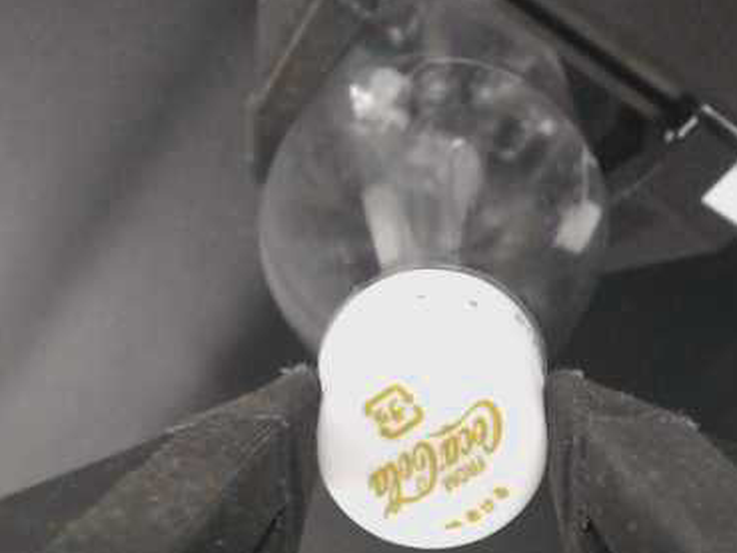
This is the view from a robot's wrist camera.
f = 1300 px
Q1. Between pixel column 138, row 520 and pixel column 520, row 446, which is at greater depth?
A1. pixel column 520, row 446

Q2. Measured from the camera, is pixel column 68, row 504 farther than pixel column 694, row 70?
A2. nope

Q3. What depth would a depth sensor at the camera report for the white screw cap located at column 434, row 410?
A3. 6.7 inches

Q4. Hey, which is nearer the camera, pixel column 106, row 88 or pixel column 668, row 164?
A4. pixel column 668, row 164

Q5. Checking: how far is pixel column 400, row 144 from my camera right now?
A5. 9.2 inches

